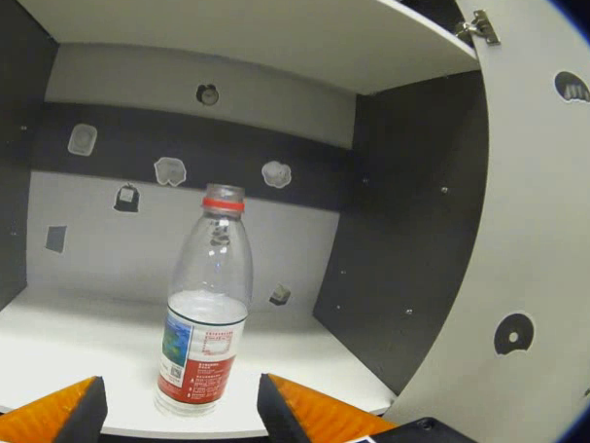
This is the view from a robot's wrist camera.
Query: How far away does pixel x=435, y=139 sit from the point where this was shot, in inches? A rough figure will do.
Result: 14 inches from the camera.
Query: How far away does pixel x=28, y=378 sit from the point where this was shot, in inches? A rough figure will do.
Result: 7 inches from the camera.
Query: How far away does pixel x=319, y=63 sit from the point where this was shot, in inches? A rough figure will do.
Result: 16 inches from the camera.
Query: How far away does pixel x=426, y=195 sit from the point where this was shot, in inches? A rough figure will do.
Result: 14 inches from the camera.
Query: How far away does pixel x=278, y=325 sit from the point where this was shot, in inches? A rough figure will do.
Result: 19 inches from the camera.
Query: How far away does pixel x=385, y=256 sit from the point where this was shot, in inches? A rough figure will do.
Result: 17 inches from the camera.
